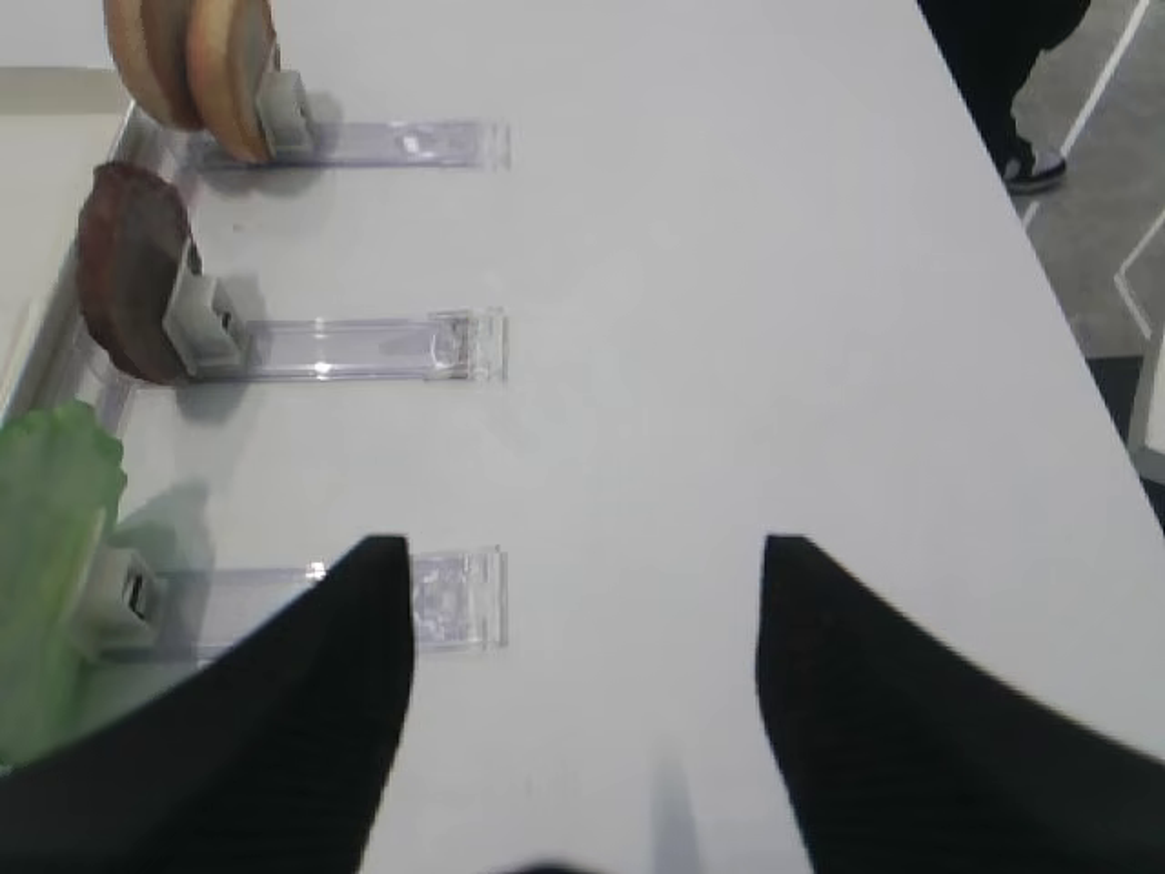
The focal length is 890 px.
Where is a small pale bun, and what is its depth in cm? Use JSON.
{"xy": [142, 28], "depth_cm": 40.0}
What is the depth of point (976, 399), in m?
0.40
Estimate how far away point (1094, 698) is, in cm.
32.8
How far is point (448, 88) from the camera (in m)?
0.53
